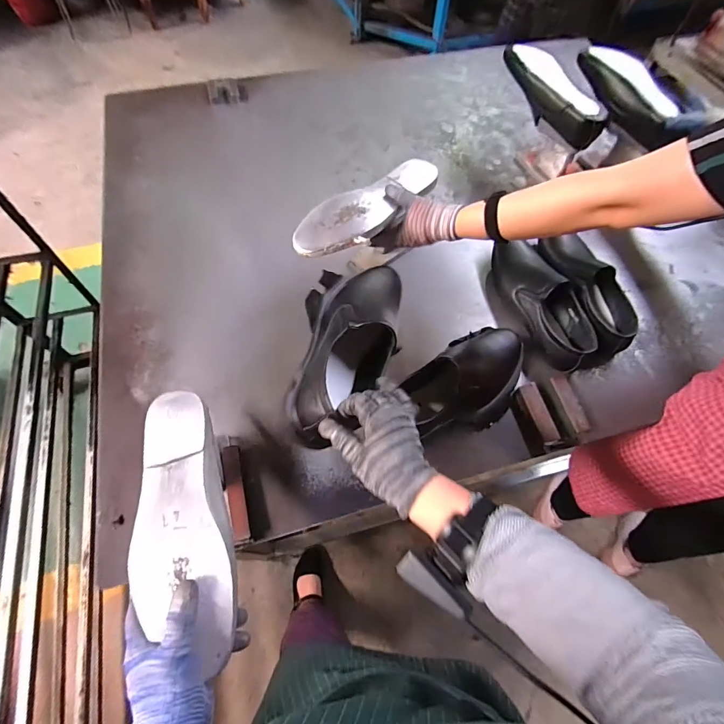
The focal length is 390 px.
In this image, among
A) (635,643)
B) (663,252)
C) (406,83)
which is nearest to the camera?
(635,643)

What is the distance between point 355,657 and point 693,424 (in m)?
0.640

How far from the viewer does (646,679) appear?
0.248m

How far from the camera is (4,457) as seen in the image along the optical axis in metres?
0.950

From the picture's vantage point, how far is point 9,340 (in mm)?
1043

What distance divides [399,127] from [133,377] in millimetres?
864

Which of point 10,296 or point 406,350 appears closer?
point 406,350

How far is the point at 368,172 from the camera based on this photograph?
0.923 m

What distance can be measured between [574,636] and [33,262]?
4.270 feet

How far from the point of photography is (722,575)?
122.0cm

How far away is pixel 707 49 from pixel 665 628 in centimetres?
146.2

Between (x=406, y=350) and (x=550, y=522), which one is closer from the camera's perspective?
(x=406, y=350)

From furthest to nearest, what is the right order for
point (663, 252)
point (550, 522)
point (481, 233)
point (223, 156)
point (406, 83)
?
point (550, 522) → point (406, 83) → point (223, 156) → point (663, 252) → point (481, 233)

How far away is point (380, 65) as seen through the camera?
1.172 meters

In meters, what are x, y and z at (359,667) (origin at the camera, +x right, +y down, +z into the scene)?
(-0.004, 0.428, 0.548)

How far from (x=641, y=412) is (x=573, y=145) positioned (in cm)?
55.5

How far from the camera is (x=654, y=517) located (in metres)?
1.099

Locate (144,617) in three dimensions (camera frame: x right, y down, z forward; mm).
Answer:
(-206, 242, 371)

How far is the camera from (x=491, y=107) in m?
1.077

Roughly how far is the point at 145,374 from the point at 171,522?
1.169ft

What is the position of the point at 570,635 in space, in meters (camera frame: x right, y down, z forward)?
(0.153, 0.200, 0.287)

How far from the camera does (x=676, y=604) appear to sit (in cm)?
119.8
